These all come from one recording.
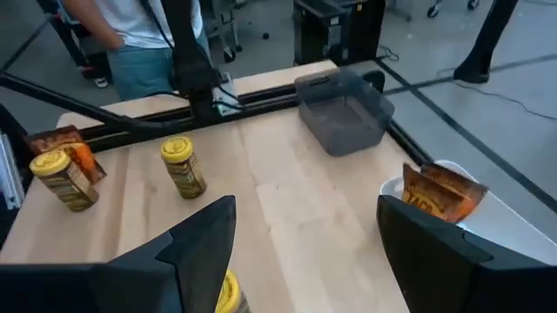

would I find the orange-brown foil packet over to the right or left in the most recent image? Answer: left
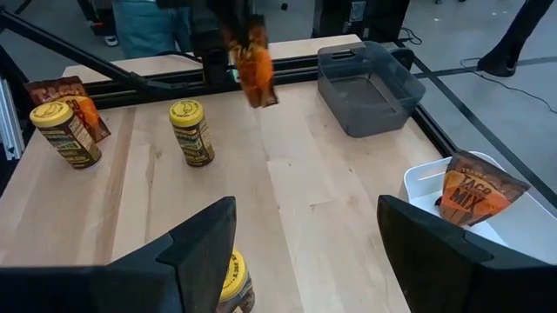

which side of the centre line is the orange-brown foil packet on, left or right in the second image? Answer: right
